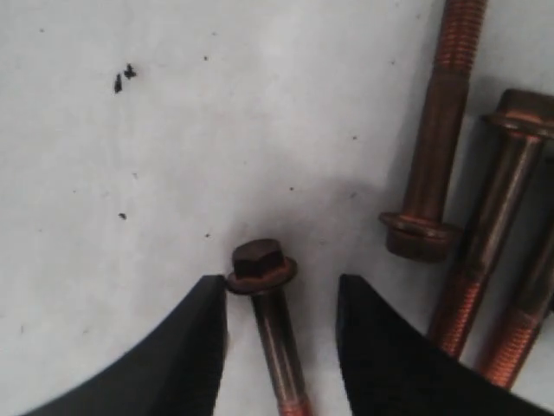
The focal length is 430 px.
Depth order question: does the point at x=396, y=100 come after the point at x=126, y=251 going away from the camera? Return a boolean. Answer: false
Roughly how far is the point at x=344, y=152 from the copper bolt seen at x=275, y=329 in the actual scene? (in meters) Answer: 0.054 metres
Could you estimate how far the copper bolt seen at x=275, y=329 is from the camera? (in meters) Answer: 0.122 metres
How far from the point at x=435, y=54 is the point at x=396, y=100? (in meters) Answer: 0.015 metres
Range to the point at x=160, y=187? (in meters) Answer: 0.131 metres
